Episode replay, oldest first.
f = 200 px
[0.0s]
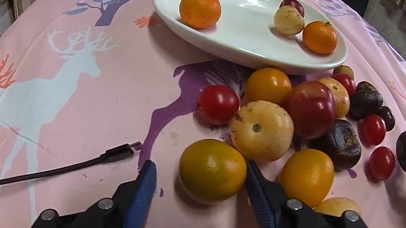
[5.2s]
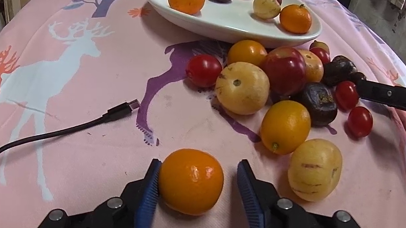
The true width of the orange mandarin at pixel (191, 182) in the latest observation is 3.5 centimetres.
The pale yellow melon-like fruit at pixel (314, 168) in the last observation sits 10.0 centimetres from the camera.
